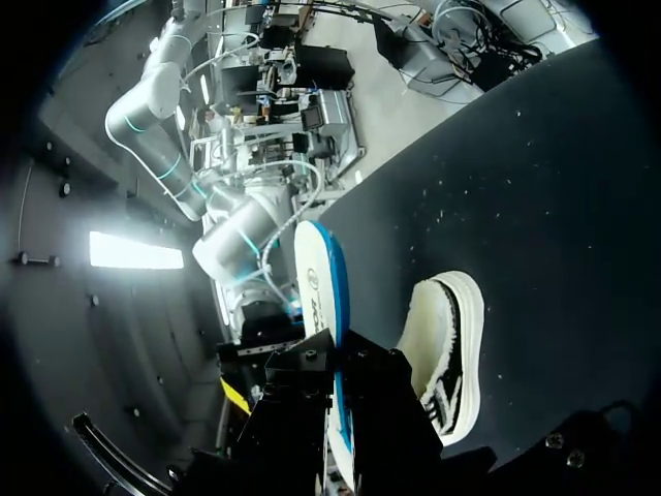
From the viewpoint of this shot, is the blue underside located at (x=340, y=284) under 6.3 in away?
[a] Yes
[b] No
a

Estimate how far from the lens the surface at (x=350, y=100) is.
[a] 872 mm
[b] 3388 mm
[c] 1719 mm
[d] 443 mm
c

